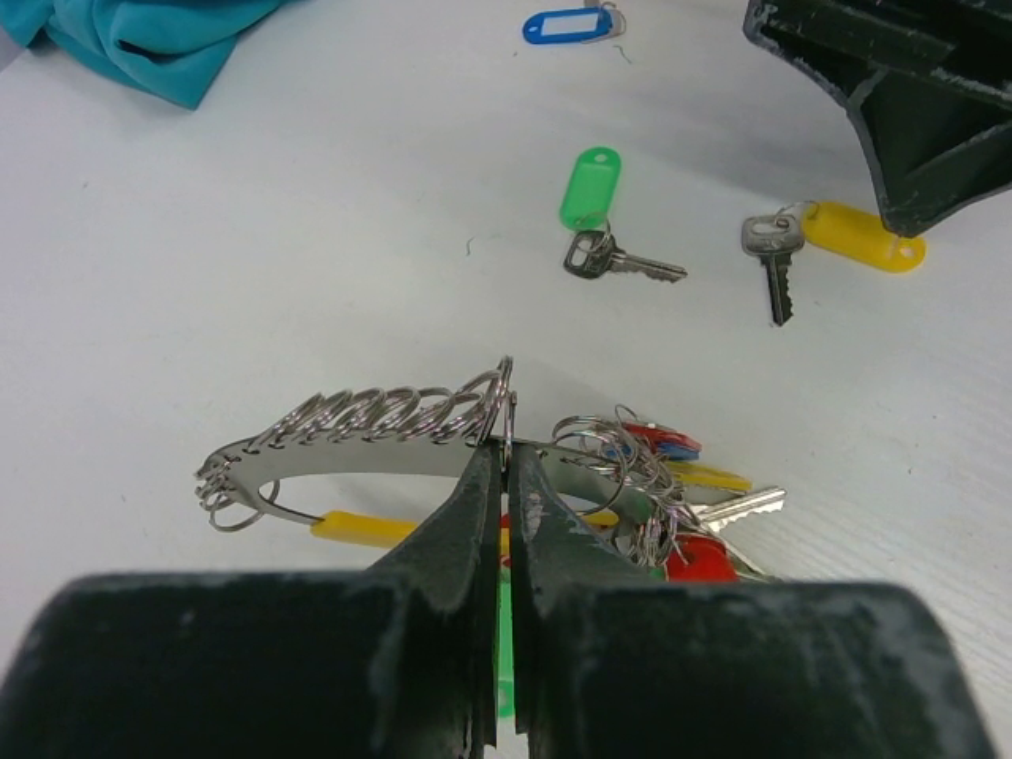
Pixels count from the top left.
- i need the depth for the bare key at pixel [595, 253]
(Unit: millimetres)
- 270 millimetres from the camera.
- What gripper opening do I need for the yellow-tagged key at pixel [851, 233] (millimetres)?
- Somewhere near 19 millimetres.
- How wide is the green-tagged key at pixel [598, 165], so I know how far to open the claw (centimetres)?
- That'd be about 2.1 centimetres.
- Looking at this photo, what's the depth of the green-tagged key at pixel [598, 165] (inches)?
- It's 11.4 inches away.
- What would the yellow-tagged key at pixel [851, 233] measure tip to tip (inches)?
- Around 1.9 inches, longest side.
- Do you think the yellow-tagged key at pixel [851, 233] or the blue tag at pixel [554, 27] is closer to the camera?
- That would be the yellow-tagged key.
